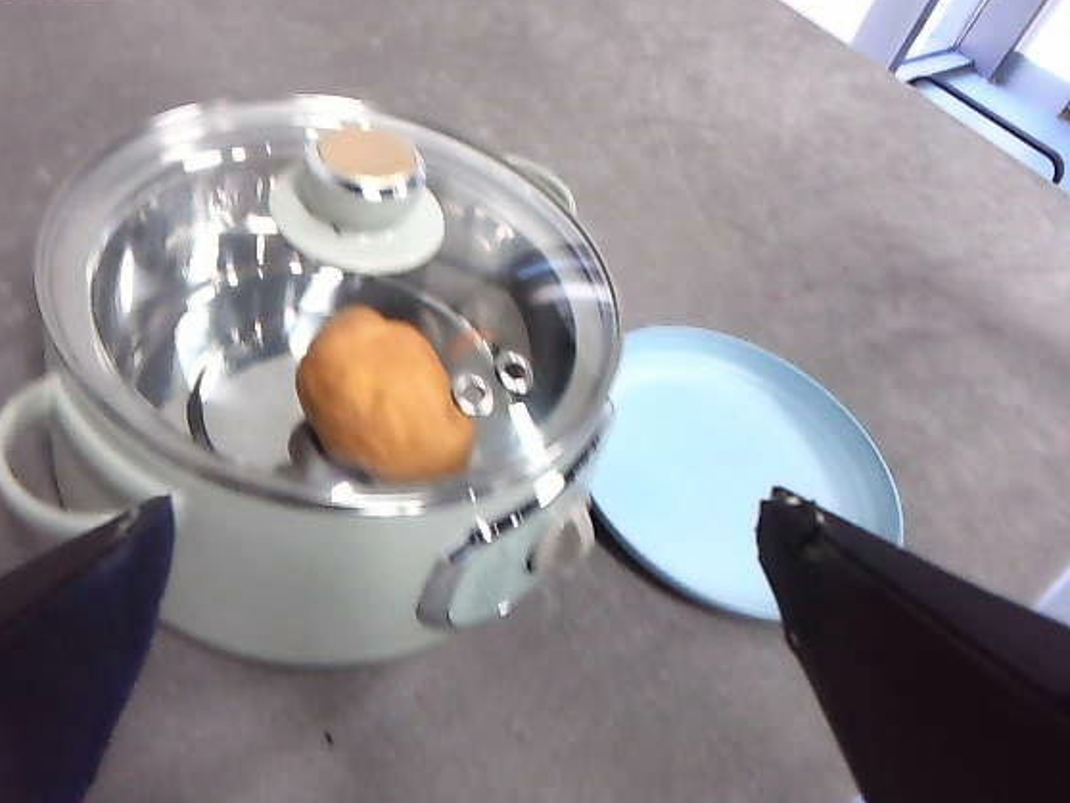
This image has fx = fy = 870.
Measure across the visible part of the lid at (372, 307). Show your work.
Real span ≈ 24.2 cm
Opposite edges: (36, 255), (616, 345)
Span in pixels = √((616 − 36)² + (345 − 255)²) = 587 px
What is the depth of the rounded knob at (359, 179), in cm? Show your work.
Real span ≈ 4.3 cm
Opposite edges: (308, 175), (423, 184)
Span in pixels = √((423 − 308)² + (184 − 175)²) = 115 px
Depth = focal length × real span / span in pixels = 870 × 4.3 / 115 = 32.5 cm
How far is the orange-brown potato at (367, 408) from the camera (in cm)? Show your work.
Real span ≈ 6.3 cm
Opposite edges: (319, 436), (441, 368)
Span in pixels = √((441 − 319)² + (436 − 368)²) = 140 px
Depth = focal length × real span / span in pixels = 870 × 6.3 / 140 = 39.1 cm
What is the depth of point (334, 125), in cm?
44.4
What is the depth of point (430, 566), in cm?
32.4
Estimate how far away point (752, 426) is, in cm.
54.6
